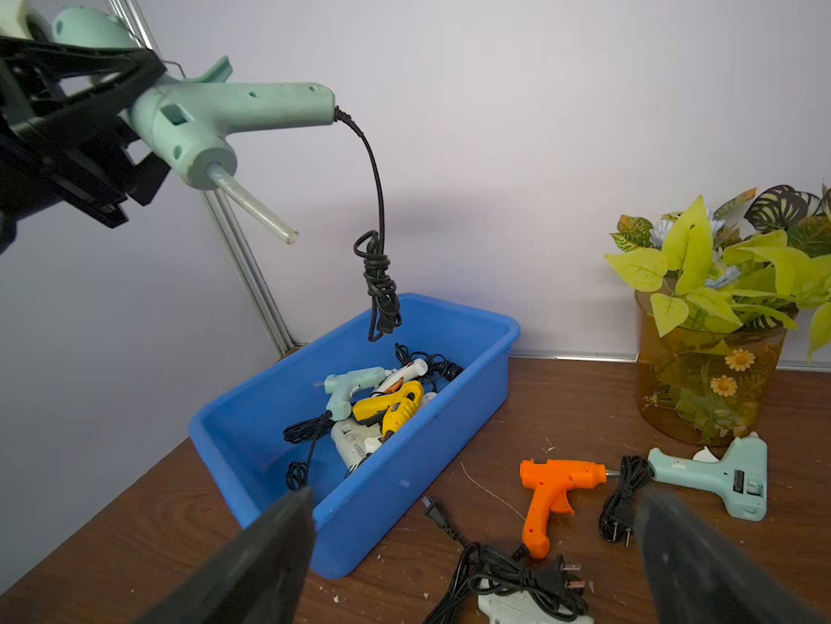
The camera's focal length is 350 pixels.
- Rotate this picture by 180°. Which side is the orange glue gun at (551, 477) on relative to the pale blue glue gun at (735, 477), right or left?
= right
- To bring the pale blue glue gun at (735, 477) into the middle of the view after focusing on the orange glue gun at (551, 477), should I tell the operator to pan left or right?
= right
